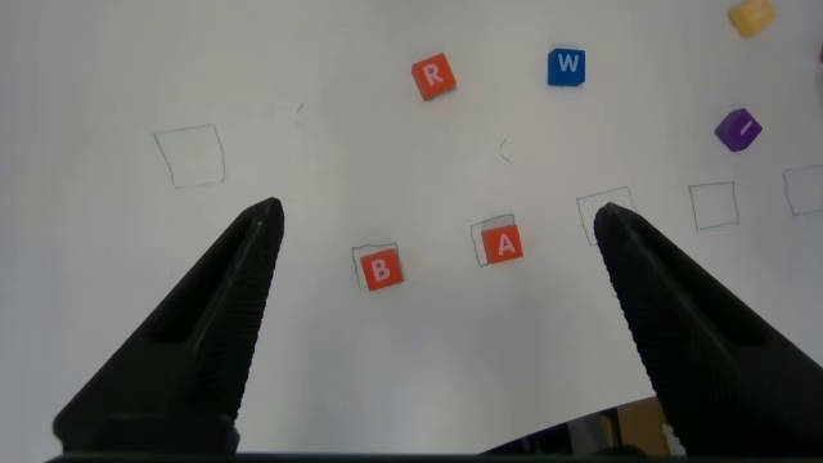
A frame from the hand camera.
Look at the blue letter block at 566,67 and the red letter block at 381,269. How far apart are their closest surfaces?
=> approximately 21.2cm
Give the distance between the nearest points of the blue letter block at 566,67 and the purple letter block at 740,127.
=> approximately 15.3cm
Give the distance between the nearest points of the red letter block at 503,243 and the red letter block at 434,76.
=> approximately 12.6cm
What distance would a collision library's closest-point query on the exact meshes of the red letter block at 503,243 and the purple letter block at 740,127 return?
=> approximately 23.6cm
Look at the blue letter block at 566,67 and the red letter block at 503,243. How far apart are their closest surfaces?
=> approximately 13.7cm
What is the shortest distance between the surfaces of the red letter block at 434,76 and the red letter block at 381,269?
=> approximately 13.7cm
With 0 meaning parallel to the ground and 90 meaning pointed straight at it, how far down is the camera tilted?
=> approximately 81°
